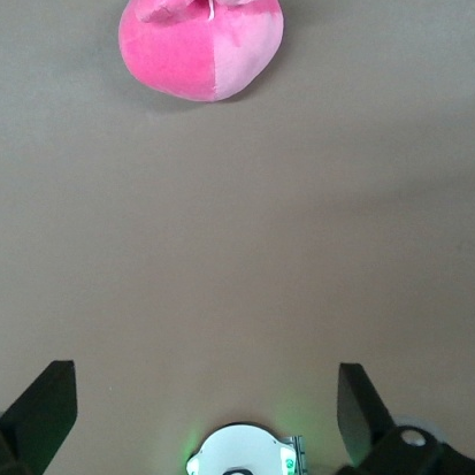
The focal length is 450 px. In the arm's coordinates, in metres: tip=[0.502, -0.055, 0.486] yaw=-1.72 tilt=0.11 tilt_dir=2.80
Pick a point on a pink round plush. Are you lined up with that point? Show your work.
Pink round plush: pixel (202, 23)
Where the gripper would land: (236, 199)
Gap right in the picture ≈ -0.026 m
Gap up in the picture ≈ 0.199 m
Picture right, in the arm's axes = (cos(yaw), sin(yaw)) = (cos(-1.72), sin(-1.72)) = (-0.149, -0.989)
Picture up, in the arm's axes = (-sin(yaw), cos(yaw)) = (0.989, -0.149)
Move = gap right · picture right + gap up · picture up = -0.026 · (-0.149, -0.989) + 0.199 · (0.989, -0.149) = (0.201, -0.004) m
Target = tip + move = (0.502, -0.055) + (0.201, -0.004) = (0.703, -0.059) m
Length of the move = √(0.201² + (-0.004)²) = 0.201 m
Lined up (within 0.02 m)? 0.201 ≥ 0.02, so no
